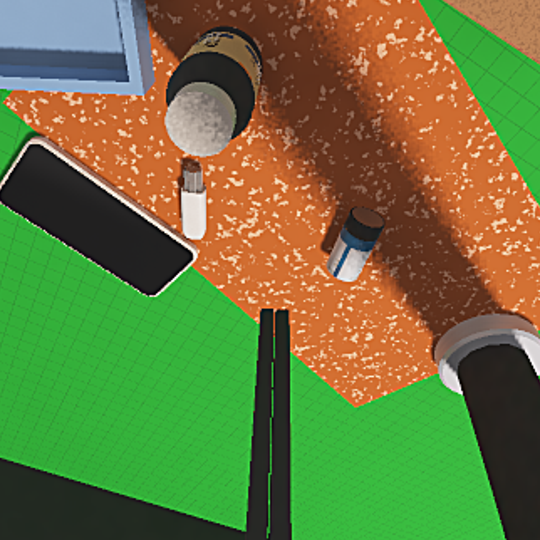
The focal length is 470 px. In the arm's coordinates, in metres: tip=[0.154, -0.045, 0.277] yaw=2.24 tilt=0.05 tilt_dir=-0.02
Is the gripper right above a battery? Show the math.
Battery: pixel (354, 244)
Spot straight below the gripper: (291, 90)
Gap right in the image ~ 0.050 m
Gap up in the image ~ -0.095 m
Image right, in the arm's axes = (cos(yaw), sin(yaw)) = (cos(2.24), sin(2.24)) = (-0.620, 0.784)
Image up, in the arm's axes = (-sin(yaw), cos(yaw)) = (-0.784, -0.620)
Move = gap right * image right + gap up * image up = 0.050 * (-0.620, 0.784) + (-0.095) * (-0.784, -0.620) = (0.043, 0.098) m
Target = tip + move = (0.154, -0.045) + (0.043, 0.098) = (0.197, 0.053) m
Length of the move = sqrt(0.043**2 + 0.098**2) = 0.107 m
Lined up (within 0.02 m)? 0.107 >= 0.02, so no
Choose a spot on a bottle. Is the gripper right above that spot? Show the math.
Bottle: pixel (213, 91)
Spot straight below the gripper: (291, 90)
Gap right in the image ~ -0.033 m
Gap up in the image ~ 0.027 m
Image right, in the arm's axes = (cos(yaw), sin(yaw)) = (cos(2.24), sin(2.24)) = (-0.620, 0.784)
Image up, in the arm's axes = (-sin(yaw), cos(yaw)) = (-0.784, -0.620)
Move = gap right * image right + gap up * image up = -0.033 * (-0.620, 0.784) + 0.027 * (-0.784, -0.620) = (-0.001, -0.043) m
Target = tip + move = (0.154, -0.045) + (-0.001, -0.043) = (0.153, -0.088) m
Length of the move = sqrt((-0.001)**2 + (-0.043)**2) = 0.043 m
Lined up (within 0.02 m)? 0.043 >= 0.02, so no
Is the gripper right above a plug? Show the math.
Plug: pixel (193, 203)
Spot straight below the gripper: (291, 90)
Gap right in the image ~ -0.064 m
Gap up in the image ~ -0.077 m
Image right, in the arm's axes = (cos(yaw), sin(yaw)) = (cos(2.24), sin(2.24)) = (-0.620, 0.784)
Image up, in the arm's axes = (-sin(yaw), cos(yaw)) = (-0.784, -0.620)
Move = gap right * image right + gap up * image up = -0.064 * (-0.620, 0.784) + (-0.077) * (-0.784, -0.620) = (0.100, -0.002) m
Target = tip + move = (0.154, -0.045) + (0.100, -0.002) = (0.254, -0.047) m
Length of the move = sqrt(0.100**2 + (-0.002)**2) = 0.100 m
Lined up (within 0.02 m)? 0.100 >= 0.02, so no
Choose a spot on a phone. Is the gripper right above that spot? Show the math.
Phone: pixel (94, 218)
Spot straight below the gripper: (291, 90)
Gap right in the image ~ -0.140 m
Gap up in the image ~ -0.097 m
Image right, in the arm's axes = (cos(yaw), sin(yaw)) = (cos(2.24), sin(2.24)) = (-0.620, 0.784)
Image up, in the arm's axes = (-sin(yaw), cos(yaw)) = (-0.784, -0.620)
Move = gap right * image right + gap up * image up = -0.140 * (-0.620, 0.784) + (-0.097) * (-0.784, -0.620) = (0.163, -0.050) m
Target = tip + move = (0.154, -0.045) + (0.163, -0.050) = (0.317, -0.095) m
Length of the move = sqrt(0.163**2 + (-0.050)**2) = 0.170 m
Lined up (within 0.02 m)? 0.170 >= 0.02, so no
